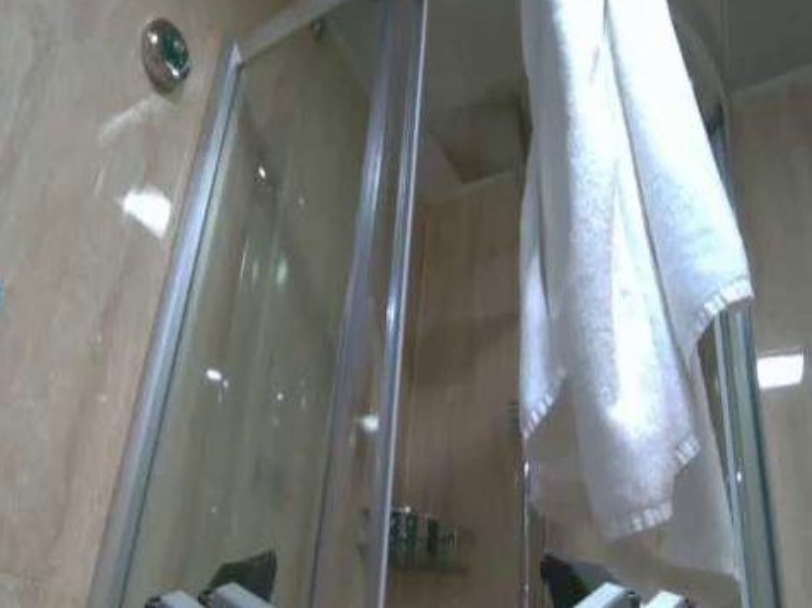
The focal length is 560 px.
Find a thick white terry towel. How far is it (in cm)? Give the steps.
Position in the image: (633, 251)
Edge pixels: (522, 251), (742, 251)
Span in the image = 742 - 522 = 220 px
Physical span: about 24.5 cm
Depth = focal length * physical span / span in the image = 560 * 24.5 / 220 = 62.4 cm
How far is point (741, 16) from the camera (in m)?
1.323
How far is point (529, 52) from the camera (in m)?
0.809
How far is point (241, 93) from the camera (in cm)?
112.5
